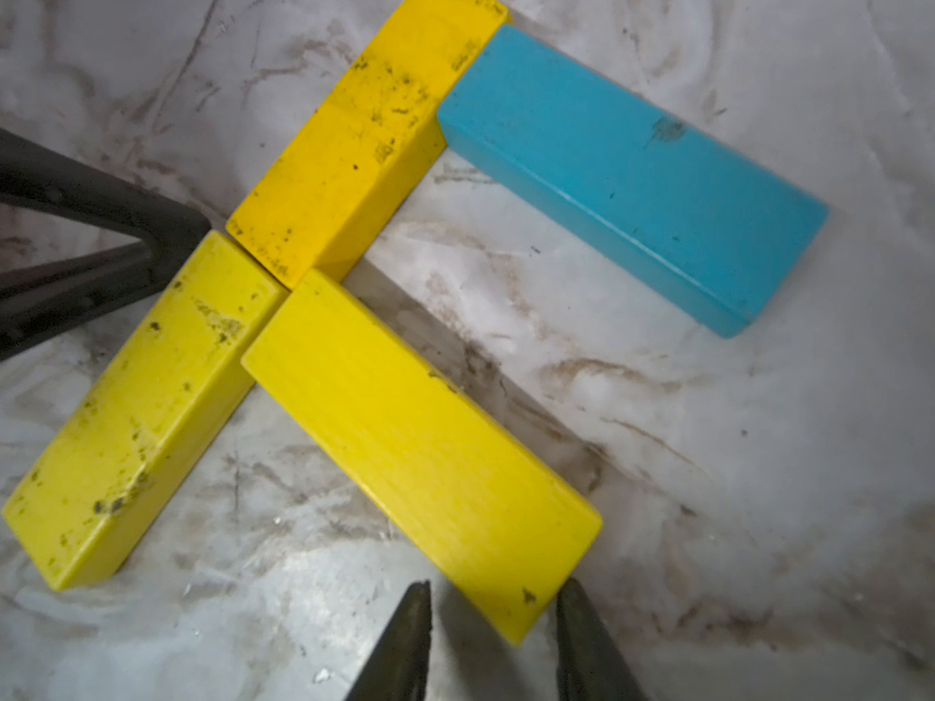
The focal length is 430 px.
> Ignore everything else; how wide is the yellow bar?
0.03 meters
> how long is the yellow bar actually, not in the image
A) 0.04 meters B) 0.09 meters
B) 0.09 meters
